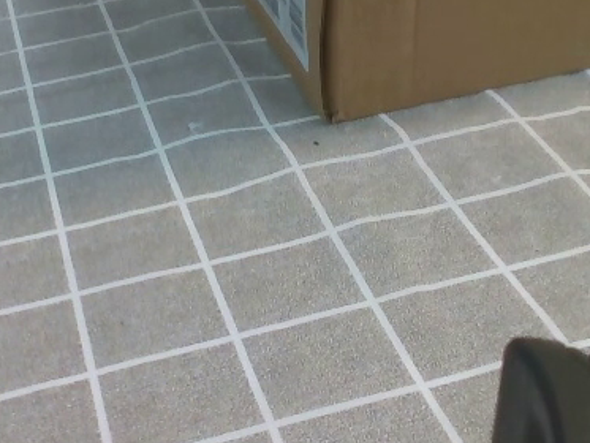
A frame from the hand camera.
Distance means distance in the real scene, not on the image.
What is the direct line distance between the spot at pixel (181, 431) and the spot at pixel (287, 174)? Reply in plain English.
Straight-line distance, the spot at pixel (181, 431) to the spot at pixel (287, 174): 13.2cm.
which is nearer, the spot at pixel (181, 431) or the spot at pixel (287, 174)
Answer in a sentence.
In this photo, of the spot at pixel (181, 431) and the spot at pixel (287, 174), the one closer to the camera is the spot at pixel (181, 431).
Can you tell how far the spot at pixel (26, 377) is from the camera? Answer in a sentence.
The spot at pixel (26, 377) is at a depth of 30.4cm.
